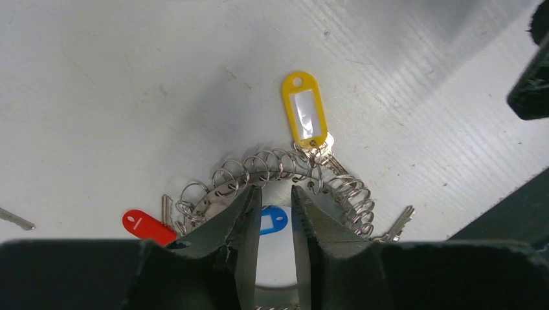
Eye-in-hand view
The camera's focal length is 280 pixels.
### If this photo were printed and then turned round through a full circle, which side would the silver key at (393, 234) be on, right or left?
right

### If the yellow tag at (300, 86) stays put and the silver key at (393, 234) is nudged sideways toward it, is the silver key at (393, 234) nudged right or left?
left

